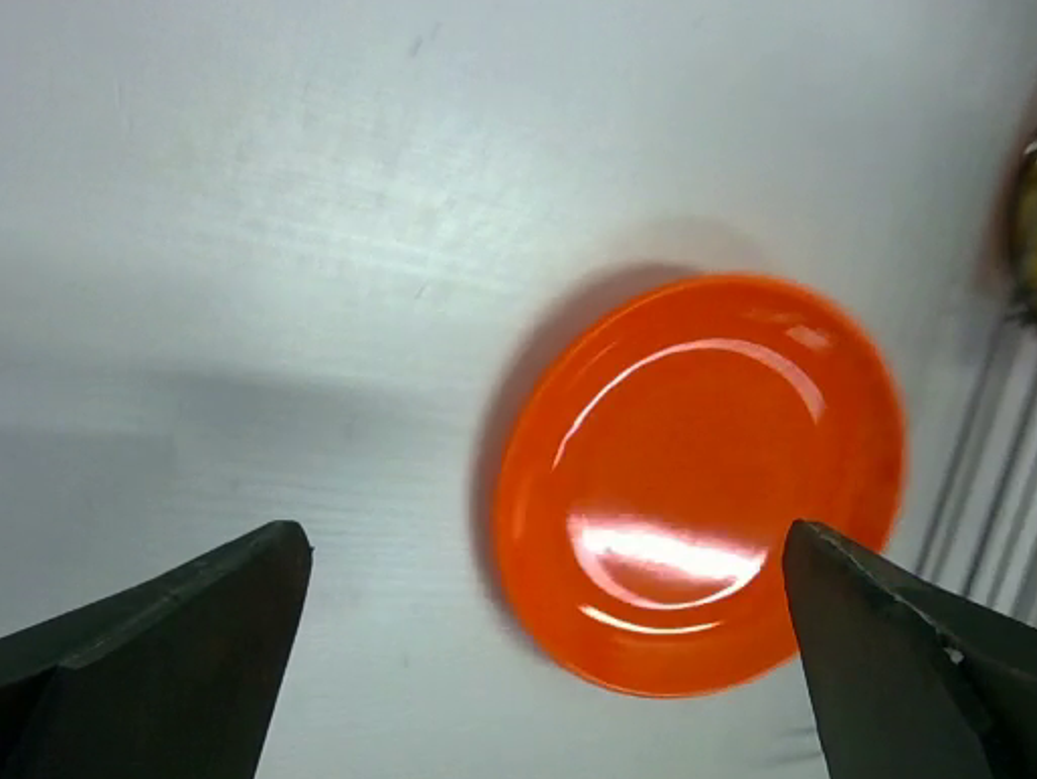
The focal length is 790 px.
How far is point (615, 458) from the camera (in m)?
0.264
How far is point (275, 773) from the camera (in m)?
0.234
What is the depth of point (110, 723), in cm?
8.7
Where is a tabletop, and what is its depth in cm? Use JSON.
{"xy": [225, 199], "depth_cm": 18.6}
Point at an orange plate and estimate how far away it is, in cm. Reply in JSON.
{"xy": [698, 482], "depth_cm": 28.6}
